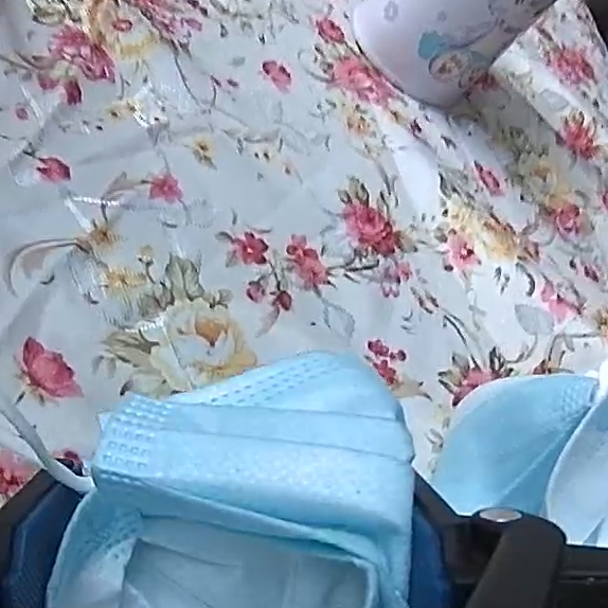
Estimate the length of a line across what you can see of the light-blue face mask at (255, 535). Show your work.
True span: about 5.4 cm
Edge pixels: (55, 563), (411, 515)
Span in the image = sqrt((411 - 55)^2 + (563 - 515)^2) = 359 px
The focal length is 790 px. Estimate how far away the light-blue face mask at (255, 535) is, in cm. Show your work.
Distance = focal length * true span / span in the image = 790 * 5.4 / 359 = 11.9 cm
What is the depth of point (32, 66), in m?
0.232
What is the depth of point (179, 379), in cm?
20.1
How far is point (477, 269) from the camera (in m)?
0.279
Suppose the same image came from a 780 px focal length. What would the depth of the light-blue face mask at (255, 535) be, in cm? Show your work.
Distance = focal length * true span / span in the image = 780 * 5.4 / 359 = 11.7 cm
